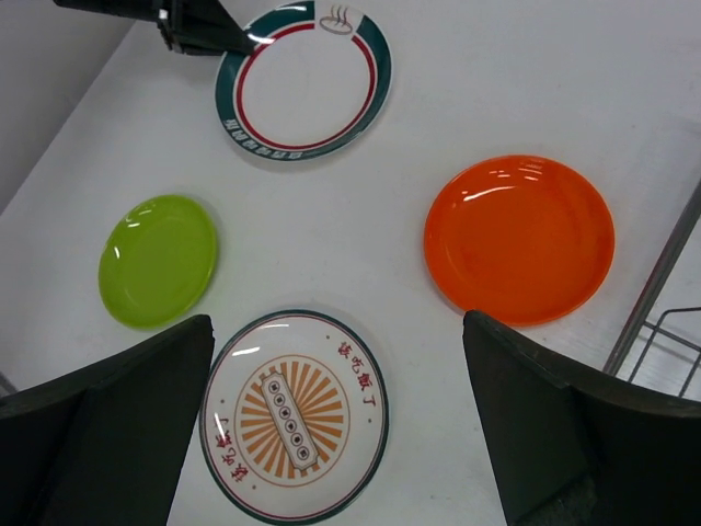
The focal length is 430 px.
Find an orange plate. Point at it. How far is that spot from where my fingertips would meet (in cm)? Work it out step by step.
Where the fingertips would meet: at (337, 322), depth ≈ 14.9 cm
Orange plate: at (519, 239), depth ≈ 37.0 cm
Ahead = object depth − fingertip depth = 37.0 − 14.9 = 22.1 cm
Right of the fingertips ≈ 14.8 cm
Down from the fingertips ≈ -4.2 cm
Total distance = √(ahead² + right² + down²) = √(22.1² + 14.8² + (-4.2)²) = 26.9 cm
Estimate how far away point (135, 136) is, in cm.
55.3
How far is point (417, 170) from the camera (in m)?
0.42
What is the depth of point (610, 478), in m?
0.06
